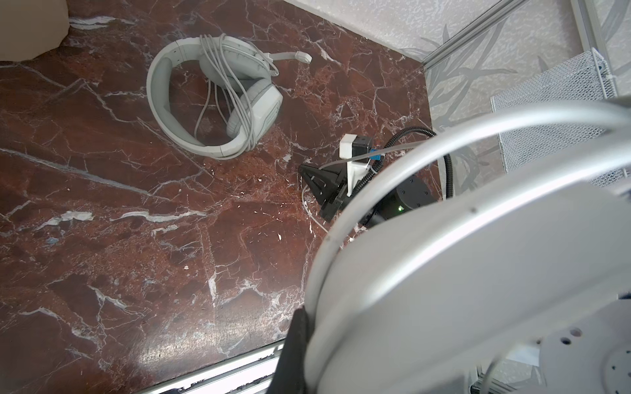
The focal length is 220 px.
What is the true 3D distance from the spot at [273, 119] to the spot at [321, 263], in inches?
Roughly 14.2 in
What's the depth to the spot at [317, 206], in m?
Roughly 0.502 m
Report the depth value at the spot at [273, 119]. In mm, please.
Roughly 399 mm
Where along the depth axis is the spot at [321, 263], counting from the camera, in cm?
Roughly 8.0 cm
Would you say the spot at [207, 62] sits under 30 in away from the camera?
Yes
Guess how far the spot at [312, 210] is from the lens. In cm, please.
Roughly 49.3 cm
